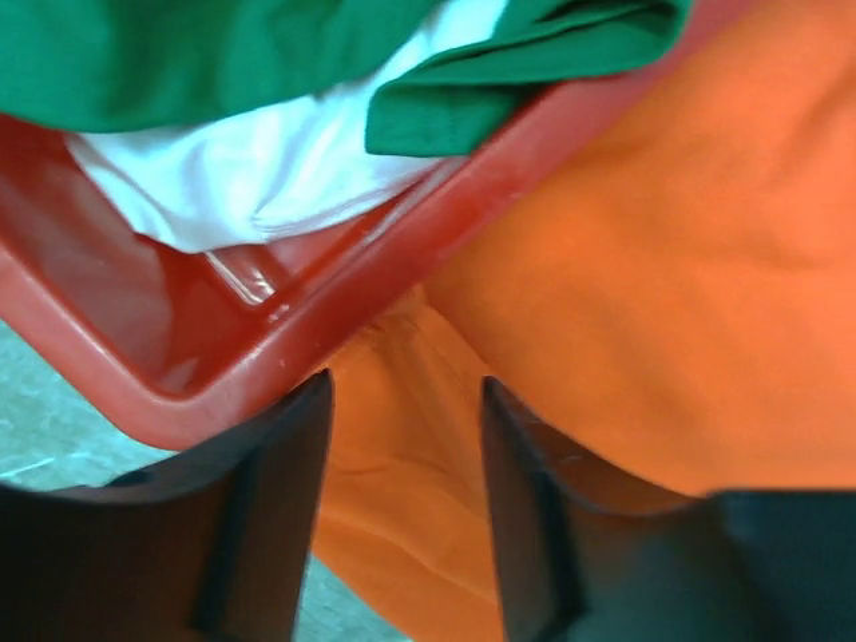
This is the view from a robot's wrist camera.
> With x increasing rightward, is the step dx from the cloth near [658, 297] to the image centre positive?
no
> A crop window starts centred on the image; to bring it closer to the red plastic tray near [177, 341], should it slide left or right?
left
